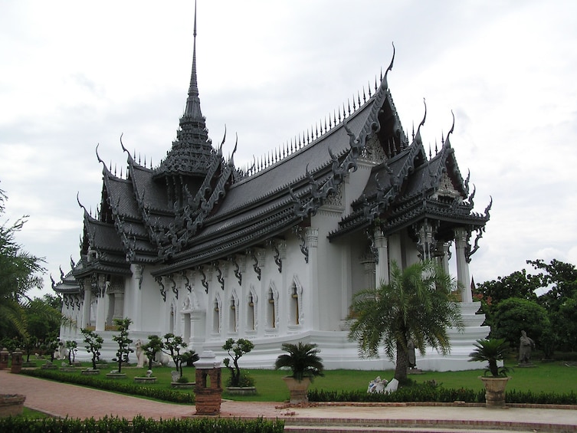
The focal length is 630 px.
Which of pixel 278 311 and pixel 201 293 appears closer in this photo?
pixel 278 311

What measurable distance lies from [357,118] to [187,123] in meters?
14.6

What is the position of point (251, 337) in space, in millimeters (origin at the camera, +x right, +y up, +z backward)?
(-1293, -4257, -22156)

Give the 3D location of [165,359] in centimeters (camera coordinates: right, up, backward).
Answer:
(-465, -541, -2392)

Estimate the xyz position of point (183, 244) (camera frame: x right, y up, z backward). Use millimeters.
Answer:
(-4769, -1288, -28625)

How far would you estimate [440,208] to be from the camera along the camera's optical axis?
17969 mm

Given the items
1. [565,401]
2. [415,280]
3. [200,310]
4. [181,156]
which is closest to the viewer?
[565,401]

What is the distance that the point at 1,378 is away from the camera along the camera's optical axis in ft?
58.9

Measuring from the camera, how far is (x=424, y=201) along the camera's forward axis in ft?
56.8

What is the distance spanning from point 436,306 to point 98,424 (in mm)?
6539

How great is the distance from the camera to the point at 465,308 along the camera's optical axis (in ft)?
56.5

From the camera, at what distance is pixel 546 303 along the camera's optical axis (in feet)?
87.4

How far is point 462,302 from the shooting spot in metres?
17.6

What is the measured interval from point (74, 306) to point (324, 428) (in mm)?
34810

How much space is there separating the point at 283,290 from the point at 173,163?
14.4 m

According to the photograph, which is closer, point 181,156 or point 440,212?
point 440,212

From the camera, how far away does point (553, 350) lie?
825 inches

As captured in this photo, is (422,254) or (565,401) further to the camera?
(422,254)

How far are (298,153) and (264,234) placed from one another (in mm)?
6786

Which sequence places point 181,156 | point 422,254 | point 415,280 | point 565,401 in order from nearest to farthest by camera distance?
1. point 565,401
2. point 415,280
3. point 422,254
4. point 181,156

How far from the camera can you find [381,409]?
388 inches

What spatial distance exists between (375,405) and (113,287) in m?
22.4

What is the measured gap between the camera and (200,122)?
1387 inches
